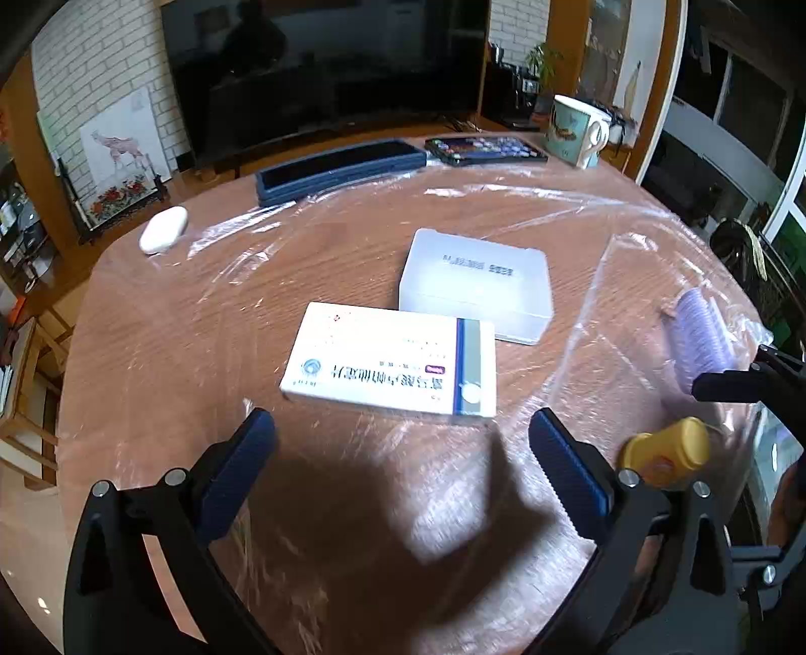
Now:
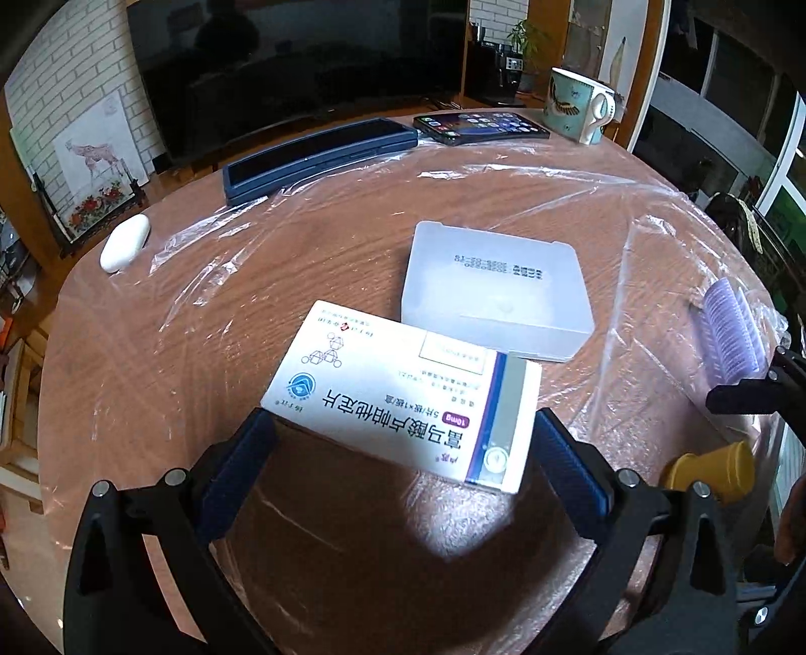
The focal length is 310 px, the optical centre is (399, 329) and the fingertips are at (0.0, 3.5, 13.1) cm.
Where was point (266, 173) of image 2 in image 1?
[295, 181]
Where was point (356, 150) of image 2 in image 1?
[373, 167]
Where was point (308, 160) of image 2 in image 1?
[331, 173]
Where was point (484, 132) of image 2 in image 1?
[486, 155]
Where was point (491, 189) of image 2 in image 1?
[487, 206]
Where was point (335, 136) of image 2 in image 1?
[355, 153]
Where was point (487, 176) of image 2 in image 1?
[484, 195]
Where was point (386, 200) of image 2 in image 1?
[395, 211]
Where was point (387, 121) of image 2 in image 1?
[401, 142]
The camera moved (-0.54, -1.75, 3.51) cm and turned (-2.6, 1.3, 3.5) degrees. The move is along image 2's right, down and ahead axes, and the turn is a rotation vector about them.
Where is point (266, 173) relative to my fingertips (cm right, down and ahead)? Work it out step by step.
In image 1: (295, 181)
Lens distortion: too large to triangulate
Depth by eye: about 18.2 cm
Right of the camera: about -9.3 cm
Down from the camera: about -10.9 cm
Offset = (right, down, depth) - fingertips = (-9.3, -10.9, 18.2) - (0.0, 3.5, 13.1) = (-9.3, -14.4, 5.1) cm
Would closing now pinch that exact spot? no
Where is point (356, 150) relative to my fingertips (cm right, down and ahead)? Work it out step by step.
In image 1: (373, 167)
Lens distortion: too large to triangulate
Depth by eye: about 20.3 cm
Right of the camera: about -3.2 cm
Down from the camera: about -13.4 cm
Offset = (right, down, depth) - fingertips = (-3.2, -13.4, 20.3) - (0.0, 3.5, 13.1) = (-3.2, -16.9, 7.2) cm
Would closing now pinch that exact spot? no
